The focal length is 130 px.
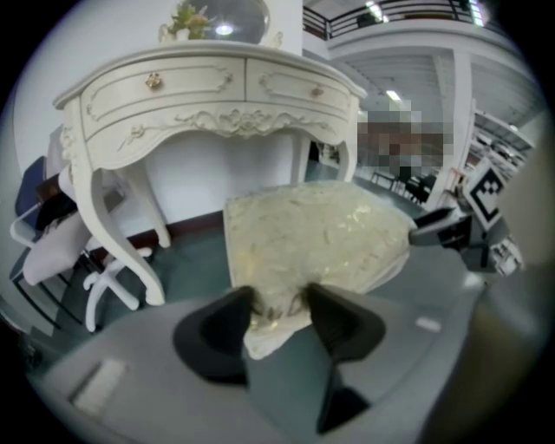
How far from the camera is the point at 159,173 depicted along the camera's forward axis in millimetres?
531

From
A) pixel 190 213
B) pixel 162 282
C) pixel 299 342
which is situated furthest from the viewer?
pixel 190 213

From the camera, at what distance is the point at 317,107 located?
1.035ft

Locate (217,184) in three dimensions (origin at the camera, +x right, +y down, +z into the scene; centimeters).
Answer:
(-35.9, -24.5, 73.5)

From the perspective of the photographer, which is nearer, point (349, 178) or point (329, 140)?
point (329, 140)

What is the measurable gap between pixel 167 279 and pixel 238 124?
0.71 meters

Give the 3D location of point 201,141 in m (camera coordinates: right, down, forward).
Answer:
(-0.380, -0.422, 0.548)

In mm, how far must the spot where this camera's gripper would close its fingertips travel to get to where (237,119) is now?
364

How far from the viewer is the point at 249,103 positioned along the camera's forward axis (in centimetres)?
25.6

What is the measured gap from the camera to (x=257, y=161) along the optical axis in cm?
76.1

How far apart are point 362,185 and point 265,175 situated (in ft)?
4.82

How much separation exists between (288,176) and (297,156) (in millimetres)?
179

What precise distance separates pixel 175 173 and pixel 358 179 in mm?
2246

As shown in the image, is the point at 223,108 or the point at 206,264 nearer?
the point at 223,108

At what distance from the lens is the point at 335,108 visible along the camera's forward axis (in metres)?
0.33

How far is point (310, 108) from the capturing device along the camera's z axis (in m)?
0.31

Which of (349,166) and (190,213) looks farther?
(190,213)

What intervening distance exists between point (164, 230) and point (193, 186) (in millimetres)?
311

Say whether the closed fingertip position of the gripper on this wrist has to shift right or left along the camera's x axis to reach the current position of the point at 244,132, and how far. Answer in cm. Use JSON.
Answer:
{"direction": "left", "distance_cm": 9.1}

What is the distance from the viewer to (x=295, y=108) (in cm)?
30.4

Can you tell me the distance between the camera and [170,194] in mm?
630

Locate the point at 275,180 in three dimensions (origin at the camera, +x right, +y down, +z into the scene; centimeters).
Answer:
(-0.9, -31.2, 90.3)

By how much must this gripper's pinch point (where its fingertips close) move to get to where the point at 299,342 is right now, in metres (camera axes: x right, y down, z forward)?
(0.072, 0.355, 0.248)

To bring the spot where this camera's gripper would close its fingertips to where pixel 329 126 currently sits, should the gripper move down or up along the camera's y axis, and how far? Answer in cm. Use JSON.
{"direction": "up", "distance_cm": 38.5}

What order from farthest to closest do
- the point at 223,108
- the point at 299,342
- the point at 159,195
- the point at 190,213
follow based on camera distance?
the point at 190,213 > the point at 159,195 > the point at 299,342 > the point at 223,108

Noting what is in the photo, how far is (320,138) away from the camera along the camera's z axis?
37.9cm

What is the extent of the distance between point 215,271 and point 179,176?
54.5 centimetres
